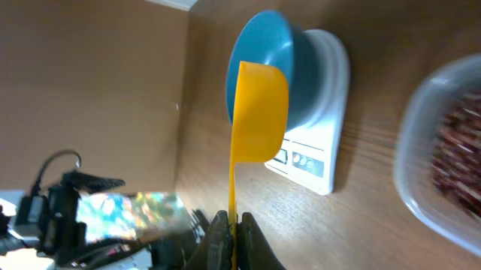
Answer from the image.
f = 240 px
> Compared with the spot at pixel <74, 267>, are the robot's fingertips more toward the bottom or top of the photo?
Top.
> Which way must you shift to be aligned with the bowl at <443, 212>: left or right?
Right.
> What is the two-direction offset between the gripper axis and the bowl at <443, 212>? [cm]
Right by 18.3 cm, down by 8.2 cm.
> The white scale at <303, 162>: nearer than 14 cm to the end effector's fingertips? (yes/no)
No.
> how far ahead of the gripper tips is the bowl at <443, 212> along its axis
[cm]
9.7 cm.
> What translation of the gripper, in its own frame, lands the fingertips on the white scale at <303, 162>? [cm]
Right by 9.2 cm, down by 11.2 cm, forward by 23.3 cm.
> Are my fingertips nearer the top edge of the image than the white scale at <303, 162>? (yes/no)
No.
